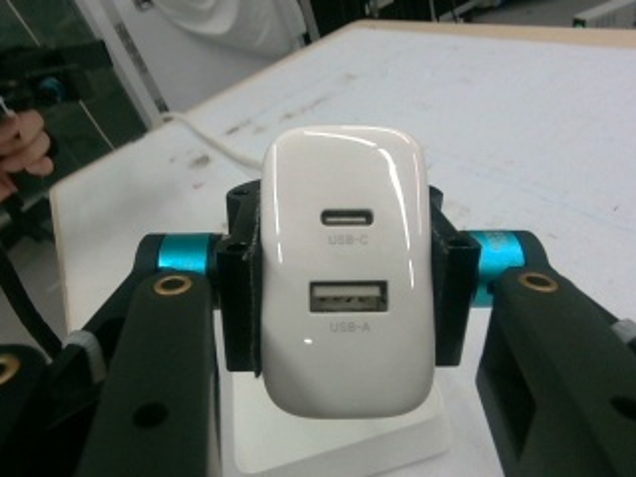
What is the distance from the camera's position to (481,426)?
183 millimetres

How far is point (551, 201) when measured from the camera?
26.8 cm

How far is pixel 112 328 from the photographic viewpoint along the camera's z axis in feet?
0.241

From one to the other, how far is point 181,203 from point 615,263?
34.4 cm

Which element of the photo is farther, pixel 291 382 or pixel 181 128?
pixel 181 128

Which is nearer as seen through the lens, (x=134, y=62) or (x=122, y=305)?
(x=122, y=305)

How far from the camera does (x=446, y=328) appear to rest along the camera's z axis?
0.301ft

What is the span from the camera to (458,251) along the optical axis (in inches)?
3.35

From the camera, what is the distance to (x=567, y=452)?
0.054m

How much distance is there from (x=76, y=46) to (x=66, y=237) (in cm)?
19.3

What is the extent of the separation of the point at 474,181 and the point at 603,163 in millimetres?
76

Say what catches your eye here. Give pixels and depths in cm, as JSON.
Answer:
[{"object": "white USB charger", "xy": [342, 269], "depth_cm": 8.6}, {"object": "strip", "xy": [342, 442], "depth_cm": 16.7}]

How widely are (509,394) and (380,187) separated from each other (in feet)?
0.146

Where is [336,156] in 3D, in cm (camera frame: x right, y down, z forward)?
(0.4, -1.7, 9.1)

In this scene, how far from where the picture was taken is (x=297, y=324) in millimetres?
86

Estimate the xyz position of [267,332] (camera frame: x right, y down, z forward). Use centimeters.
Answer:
(-1.0, 1.9, 8.6)

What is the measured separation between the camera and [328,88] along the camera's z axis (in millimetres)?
522

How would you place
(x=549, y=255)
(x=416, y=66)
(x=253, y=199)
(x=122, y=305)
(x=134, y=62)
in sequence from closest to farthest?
1. (x=122, y=305)
2. (x=253, y=199)
3. (x=549, y=255)
4. (x=416, y=66)
5. (x=134, y=62)
